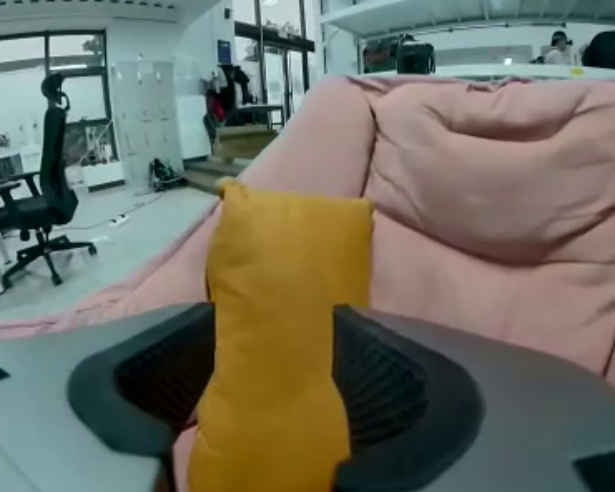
Between the office chair at 49,195 and the cushion at 285,311, which is nearer the lens? Reply in plain English. Answer: Pretty sure it's the cushion.
how far away is point 147,203 from the camera in this shot
Reply in plain English. Answer: It's roughly 2.53m from the lens.
What's the distance to point 163,168 from the camera position? Reply in plain English. Answer: It's 3.22m away.
what is distance of point 253,148 to the camera
Reply in plain English. Answer: Roughly 3.43m from the viewpoint.
How far away does point 471,15 sit from the point where this was shot? Reply in plain English. Answer: 1.06m.
How far is point 105,7 from me, looking through this camera? Reply in plain English. Answer: 1.93m, roughly.
closer one? point 260,97 / point 145,196
Reply in plain English. Answer: It's point 145,196.
